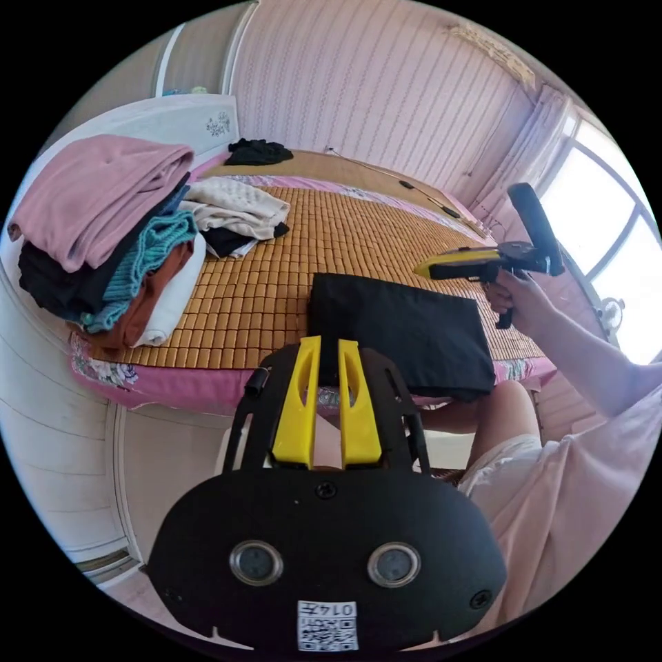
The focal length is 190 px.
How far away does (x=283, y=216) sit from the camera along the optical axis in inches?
21.21

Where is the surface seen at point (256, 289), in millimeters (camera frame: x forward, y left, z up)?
(436, 187, 111)

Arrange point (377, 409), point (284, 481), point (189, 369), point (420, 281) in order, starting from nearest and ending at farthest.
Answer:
point (284, 481)
point (377, 409)
point (189, 369)
point (420, 281)

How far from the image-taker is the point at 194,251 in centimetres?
34.2

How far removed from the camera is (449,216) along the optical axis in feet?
3.701

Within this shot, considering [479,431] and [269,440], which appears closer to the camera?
[269,440]

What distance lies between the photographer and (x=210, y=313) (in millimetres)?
386

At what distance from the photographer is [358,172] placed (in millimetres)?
1158

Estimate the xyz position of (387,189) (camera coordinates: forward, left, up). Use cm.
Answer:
(107.9, -36.7, 101.2)

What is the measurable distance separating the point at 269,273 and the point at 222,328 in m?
0.189

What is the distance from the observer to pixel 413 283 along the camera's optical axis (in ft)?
1.910

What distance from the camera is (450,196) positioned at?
1534 millimetres

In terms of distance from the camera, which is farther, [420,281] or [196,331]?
[420,281]

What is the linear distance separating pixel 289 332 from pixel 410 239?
2.237 ft

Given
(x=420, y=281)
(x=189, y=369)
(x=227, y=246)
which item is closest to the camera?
(x=189, y=369)

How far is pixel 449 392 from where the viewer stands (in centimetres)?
42.4

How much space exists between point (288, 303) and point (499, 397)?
0.671m

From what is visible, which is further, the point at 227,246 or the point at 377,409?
the point at 227,246

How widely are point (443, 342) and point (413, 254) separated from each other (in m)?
0.411

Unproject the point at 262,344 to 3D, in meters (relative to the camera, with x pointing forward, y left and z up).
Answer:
(0.377, 0.146, -0.016)

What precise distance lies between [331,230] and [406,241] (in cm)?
33.0

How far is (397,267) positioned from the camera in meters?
0.609

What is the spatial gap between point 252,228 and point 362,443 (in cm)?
57.0
